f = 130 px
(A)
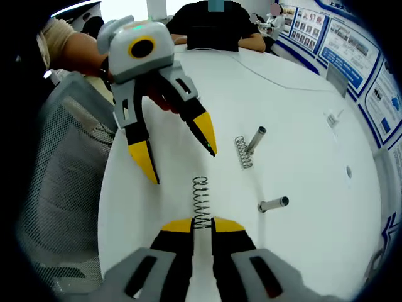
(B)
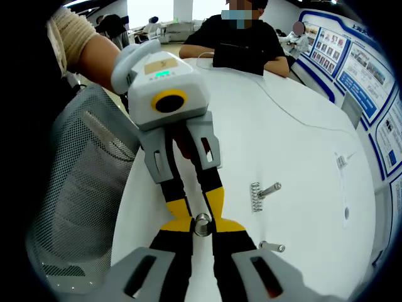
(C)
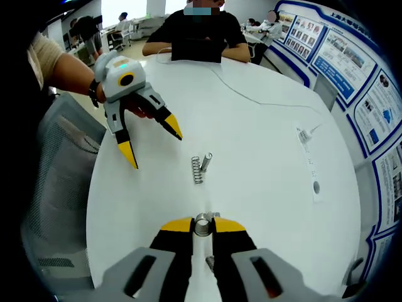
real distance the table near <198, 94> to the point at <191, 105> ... 5.7 cm
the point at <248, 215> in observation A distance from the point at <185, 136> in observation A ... 15.8 cm
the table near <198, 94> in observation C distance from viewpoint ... 36.2 cm
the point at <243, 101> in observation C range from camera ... 38.0 cm
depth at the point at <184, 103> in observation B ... 10.3 cm
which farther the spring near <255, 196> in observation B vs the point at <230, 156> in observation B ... the point at <230, 156> in observation B
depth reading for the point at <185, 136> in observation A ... 21.8 cm
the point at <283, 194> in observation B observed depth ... 21.8 cm
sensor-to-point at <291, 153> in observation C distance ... 31.8 cm
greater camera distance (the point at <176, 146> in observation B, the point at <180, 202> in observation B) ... the point at <176, 146> in observation B
